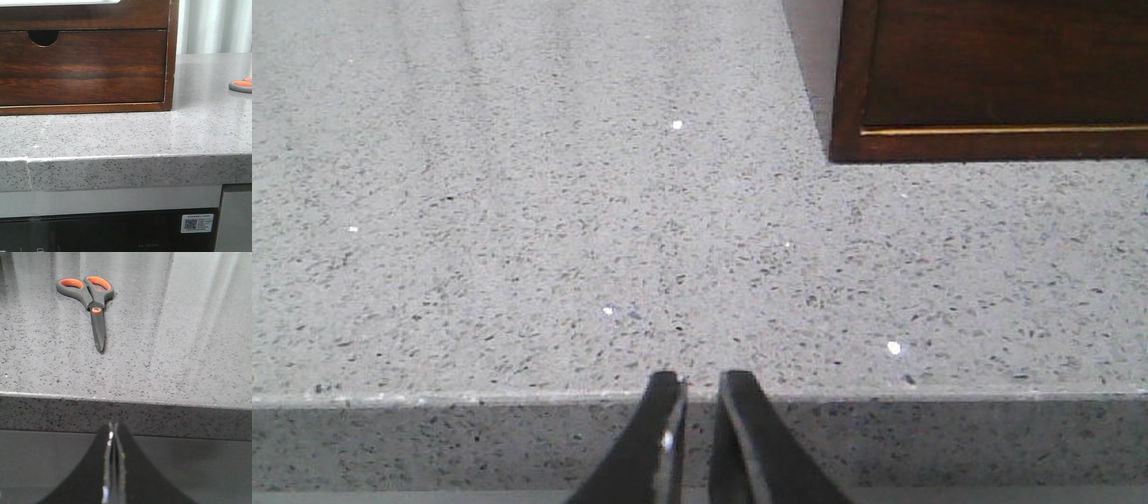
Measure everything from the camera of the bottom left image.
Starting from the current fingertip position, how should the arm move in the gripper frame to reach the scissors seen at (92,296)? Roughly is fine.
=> 23 mm left, 46 mm up and 254 mm forward.
